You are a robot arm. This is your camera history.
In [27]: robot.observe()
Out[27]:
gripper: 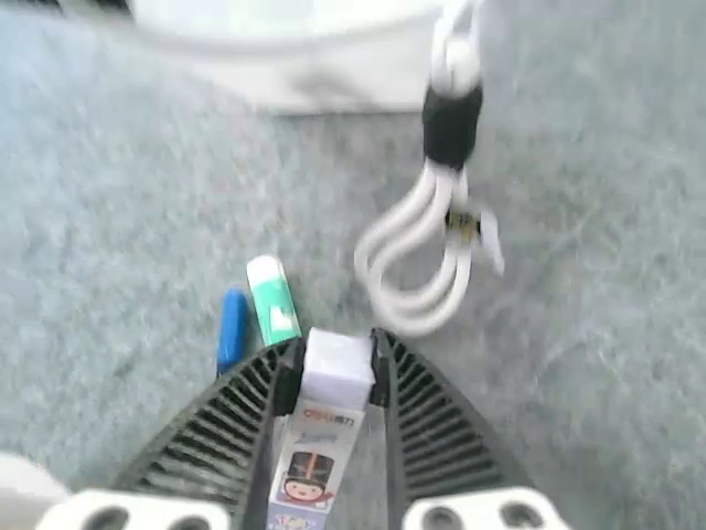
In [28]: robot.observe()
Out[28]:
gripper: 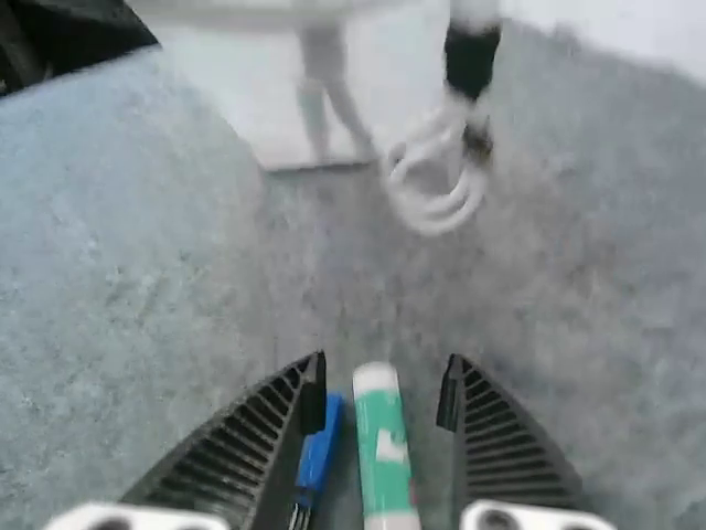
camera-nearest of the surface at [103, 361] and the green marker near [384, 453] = the green marker near [384, 453]
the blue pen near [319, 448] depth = 20 cm
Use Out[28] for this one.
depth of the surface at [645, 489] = 19 cm
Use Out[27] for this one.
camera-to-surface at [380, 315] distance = 26 cm
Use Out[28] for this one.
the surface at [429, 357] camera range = 23 cm
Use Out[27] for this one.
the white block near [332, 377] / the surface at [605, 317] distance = 18 cm
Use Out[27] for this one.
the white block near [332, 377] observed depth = 12 cm
